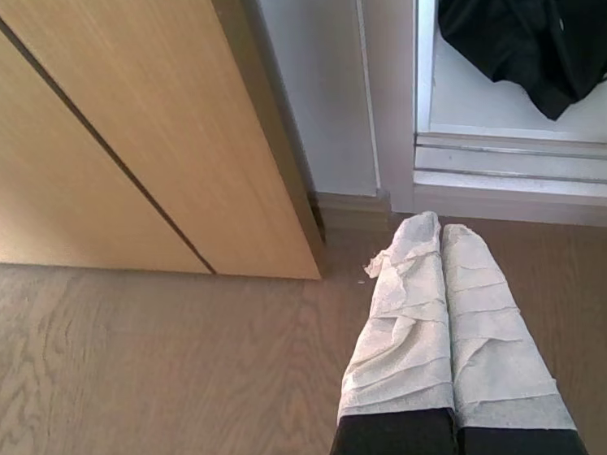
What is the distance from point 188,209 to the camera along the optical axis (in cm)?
58.8

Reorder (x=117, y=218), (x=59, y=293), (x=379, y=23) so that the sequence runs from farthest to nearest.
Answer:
(x=59, y=293)
(x=117, y=218)
(x=379, y=23)

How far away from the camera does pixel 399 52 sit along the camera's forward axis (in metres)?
0.506

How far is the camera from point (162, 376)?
2.382 feet

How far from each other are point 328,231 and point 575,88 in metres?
0.401

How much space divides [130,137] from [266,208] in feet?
0.484

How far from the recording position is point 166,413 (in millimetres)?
701

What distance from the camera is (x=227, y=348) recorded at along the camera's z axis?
727 mm

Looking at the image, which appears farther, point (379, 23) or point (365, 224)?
point (365, 224)

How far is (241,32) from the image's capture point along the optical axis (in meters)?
0.391

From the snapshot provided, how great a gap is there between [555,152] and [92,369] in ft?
2.314

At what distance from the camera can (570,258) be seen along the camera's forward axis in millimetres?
698

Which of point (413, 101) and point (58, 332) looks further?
point (58, 332)

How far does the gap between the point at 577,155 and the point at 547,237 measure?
0.404ft

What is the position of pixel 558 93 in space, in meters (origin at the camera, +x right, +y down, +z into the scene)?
(0.347, -0.184, 0.680)

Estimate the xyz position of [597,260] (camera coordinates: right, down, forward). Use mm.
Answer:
(417, 46, 690)

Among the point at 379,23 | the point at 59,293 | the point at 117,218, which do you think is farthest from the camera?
the point at 59,293

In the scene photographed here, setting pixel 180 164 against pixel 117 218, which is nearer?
pixel 180 164

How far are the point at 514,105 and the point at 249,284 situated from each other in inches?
18.39

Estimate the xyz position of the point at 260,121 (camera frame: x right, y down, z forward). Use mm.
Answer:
(-32, -84, 438)

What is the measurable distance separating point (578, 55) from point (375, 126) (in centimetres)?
33.1

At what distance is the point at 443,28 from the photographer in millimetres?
767

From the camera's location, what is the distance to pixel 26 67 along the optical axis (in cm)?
42.4
